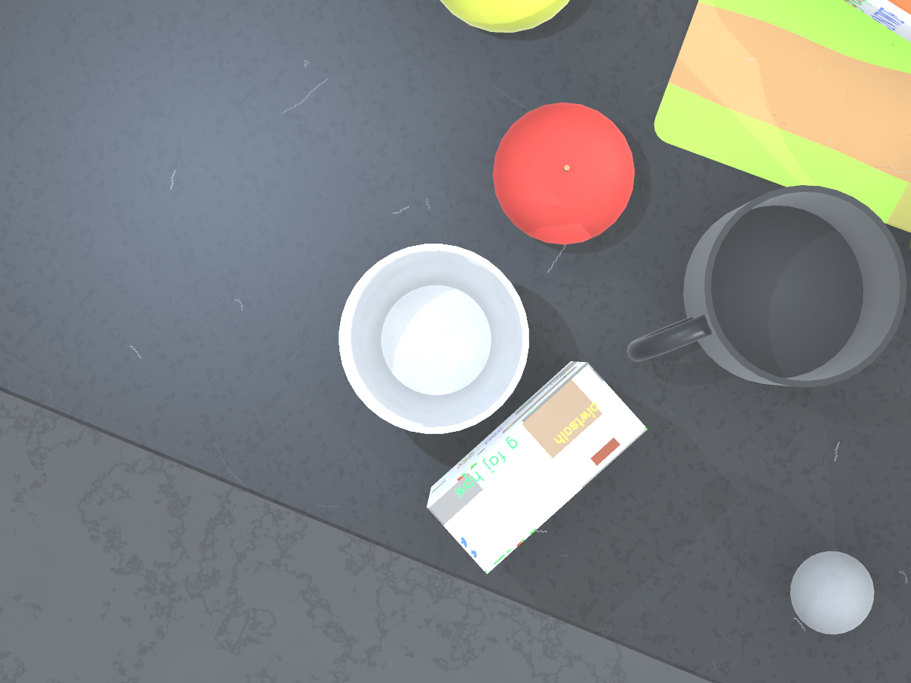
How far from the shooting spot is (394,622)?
224.3 cm

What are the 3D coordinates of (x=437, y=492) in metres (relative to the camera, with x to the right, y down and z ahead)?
(-0.008, 0.067, 1.184)

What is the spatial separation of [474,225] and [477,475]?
209 mm

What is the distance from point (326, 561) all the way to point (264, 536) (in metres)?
0.055

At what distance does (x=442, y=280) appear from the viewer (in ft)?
4.250

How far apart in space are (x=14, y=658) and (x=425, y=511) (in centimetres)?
100.9

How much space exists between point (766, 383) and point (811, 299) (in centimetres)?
5.6

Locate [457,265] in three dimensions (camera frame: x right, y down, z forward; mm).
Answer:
(1, -35, 1239)

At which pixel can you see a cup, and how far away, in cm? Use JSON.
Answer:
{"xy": [433, 338], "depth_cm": 131.2}

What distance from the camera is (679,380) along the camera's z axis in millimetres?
1316

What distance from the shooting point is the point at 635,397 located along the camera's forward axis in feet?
4.316

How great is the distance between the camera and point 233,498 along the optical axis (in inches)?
88.35

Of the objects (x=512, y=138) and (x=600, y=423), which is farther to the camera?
(x=512, y=138)

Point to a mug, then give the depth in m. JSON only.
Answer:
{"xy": [790, 290], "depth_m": 1.312}

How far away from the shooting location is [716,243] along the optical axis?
1202mm

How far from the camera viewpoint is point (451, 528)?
1141 mm

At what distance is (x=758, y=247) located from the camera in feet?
4.304

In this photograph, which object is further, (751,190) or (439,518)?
(751,190)

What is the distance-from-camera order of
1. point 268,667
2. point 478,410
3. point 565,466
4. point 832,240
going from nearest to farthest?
point 565,466
point 478,410
point 832,240
point 268,667
